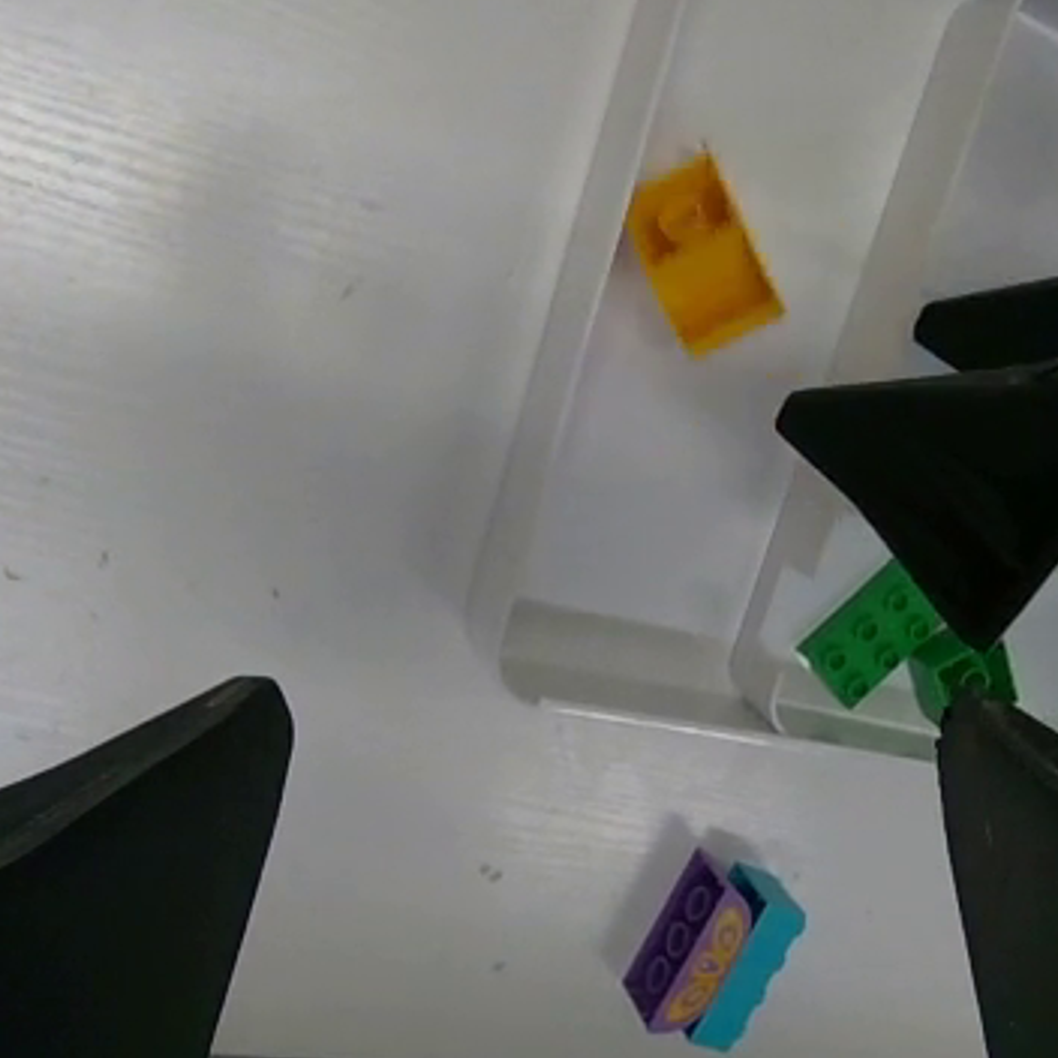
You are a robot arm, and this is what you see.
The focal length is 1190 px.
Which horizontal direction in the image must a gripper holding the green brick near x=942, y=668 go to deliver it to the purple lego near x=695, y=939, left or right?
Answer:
Left
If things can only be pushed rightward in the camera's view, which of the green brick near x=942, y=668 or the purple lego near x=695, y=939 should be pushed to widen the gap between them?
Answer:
The green brick
